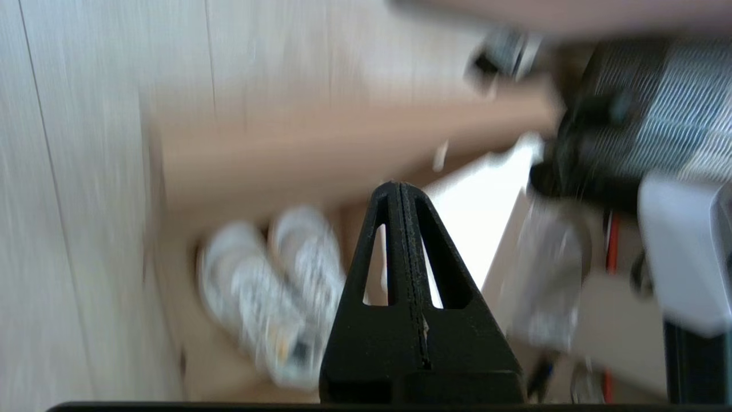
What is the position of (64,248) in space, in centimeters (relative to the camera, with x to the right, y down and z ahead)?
(-31.6, 4.1, 39.7)

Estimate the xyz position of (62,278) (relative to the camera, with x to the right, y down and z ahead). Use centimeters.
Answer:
(-32.0, 7.4, 40.0)

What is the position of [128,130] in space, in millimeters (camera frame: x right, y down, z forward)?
(-259, -88, 415)

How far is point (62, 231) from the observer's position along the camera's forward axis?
39.5cm

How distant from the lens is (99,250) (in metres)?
0.413

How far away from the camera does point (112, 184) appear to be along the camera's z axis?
1.349 feet

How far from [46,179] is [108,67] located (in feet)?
0.432

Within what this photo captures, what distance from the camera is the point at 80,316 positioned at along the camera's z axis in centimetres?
41.3

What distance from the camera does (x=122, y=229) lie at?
419mm

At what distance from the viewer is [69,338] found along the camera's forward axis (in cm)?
41.1

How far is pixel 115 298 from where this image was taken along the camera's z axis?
1.392 feet

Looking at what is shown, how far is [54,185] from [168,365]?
0.239 m

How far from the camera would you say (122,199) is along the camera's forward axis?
0.416 m

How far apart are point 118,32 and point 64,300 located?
0.292 metres

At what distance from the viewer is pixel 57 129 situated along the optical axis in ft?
1.253

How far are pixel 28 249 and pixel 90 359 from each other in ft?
0.461

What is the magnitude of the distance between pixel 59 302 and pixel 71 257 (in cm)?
5.1

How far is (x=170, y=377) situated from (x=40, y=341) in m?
0.138
